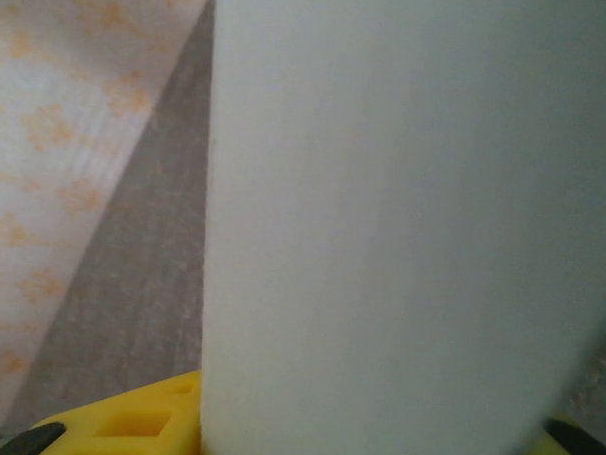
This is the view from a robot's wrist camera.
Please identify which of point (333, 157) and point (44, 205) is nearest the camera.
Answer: Point (333, 157) sits closer.
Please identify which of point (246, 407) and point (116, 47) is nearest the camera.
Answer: Point (246, 407) sits closer.
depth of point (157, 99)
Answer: Somewhere near 0.486 metres.
